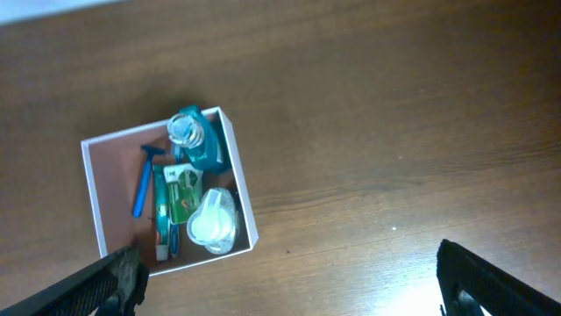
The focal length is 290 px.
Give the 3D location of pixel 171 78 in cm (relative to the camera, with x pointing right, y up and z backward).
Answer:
(-18.1, 13.4, -48.3)

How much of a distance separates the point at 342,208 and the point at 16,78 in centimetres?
59.7

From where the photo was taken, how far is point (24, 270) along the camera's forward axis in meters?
0.450

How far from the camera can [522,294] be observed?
62 millimetres

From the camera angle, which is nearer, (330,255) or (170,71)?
(330,255)

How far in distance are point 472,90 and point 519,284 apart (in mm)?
510

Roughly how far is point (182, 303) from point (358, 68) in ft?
1.553

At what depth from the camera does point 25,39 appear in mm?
495

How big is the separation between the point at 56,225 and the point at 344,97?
1.688 ft

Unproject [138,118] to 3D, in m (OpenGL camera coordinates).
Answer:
(-0.235, 0.066, -0.475)

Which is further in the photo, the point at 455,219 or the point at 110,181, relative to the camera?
the point at 455,219

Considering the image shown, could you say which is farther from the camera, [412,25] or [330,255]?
[412,25]

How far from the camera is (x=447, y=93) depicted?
0.472 meters

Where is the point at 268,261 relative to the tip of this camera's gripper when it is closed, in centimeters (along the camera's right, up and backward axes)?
(-1.4, -12.8, -35.1)

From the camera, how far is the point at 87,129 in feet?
1.558

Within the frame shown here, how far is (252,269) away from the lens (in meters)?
0.445

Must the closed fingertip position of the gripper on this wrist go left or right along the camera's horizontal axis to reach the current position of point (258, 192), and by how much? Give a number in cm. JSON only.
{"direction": "left", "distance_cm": 3.2}

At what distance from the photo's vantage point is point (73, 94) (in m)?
0.482

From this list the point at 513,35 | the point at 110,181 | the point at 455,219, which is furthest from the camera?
the point at 513,35

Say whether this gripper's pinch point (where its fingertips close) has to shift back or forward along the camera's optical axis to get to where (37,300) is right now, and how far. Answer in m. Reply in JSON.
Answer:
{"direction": "back", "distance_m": 0.035}

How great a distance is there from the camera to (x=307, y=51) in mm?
485

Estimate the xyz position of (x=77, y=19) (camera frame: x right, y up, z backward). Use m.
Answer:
(-0.355, 0.243, -0.498)

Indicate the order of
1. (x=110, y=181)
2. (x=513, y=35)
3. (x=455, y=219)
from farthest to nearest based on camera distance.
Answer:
(x=513, y=35) > (x=455, y=219) > (x=110, y=181)

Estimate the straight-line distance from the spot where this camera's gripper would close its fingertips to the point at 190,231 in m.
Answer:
0.220

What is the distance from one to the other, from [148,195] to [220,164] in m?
0.156

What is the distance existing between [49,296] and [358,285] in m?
0.450

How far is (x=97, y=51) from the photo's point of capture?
49.1cm
